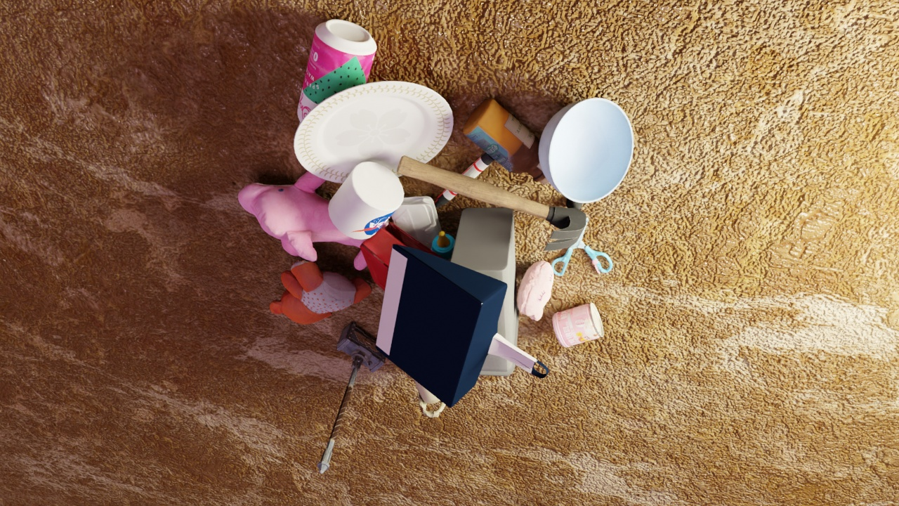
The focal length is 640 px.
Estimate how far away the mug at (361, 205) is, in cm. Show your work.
Opposite edges: (391, 170), (340, 231)
True size ≈ 12.9 cm
Size in pixels = √((391 − 340)² + (231 − 170)²) = 80 px
Depth = focal length × true size / size in pixels = 640 × 12.9 / 80 = 103.2 cm
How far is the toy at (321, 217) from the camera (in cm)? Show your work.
Opposite edges: (248, 212), (399, 182)
True size ≈ 26.3 cm
Size in pixels = √((399 − 248)² + (212 − 182)²) = 154 px
Depth = focal length × true size / size in pixels = 640 × 26.3 / 154 = 109.3 cm
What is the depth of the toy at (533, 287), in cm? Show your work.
Opposite edges: (547, 261), (524, 315)
True size ≈ 10.3 cm
Size in pixels = √((547 − 524)² + (315 − 261)²) = 59 px
Depth = focal length × true size / size in pixels = 640 × 10.3 / 59 = 111.7 cm
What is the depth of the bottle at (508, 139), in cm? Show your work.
Opposite edges: (470, 115), (544, 178)
True size ≈ 15.0 cm
Size in pixels = √((544 − 470)² + (178 − 115)²) = 97 px
Depth = focal length × true size / size in pixels = 640 × 15.0 / 97 = 99.0 cm
